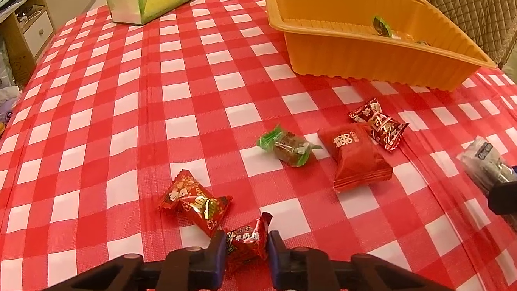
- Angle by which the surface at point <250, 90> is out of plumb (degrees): 90°
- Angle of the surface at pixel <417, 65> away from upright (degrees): 17°
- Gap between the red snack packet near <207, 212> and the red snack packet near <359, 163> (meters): 0.07 m
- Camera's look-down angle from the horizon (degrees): 48°
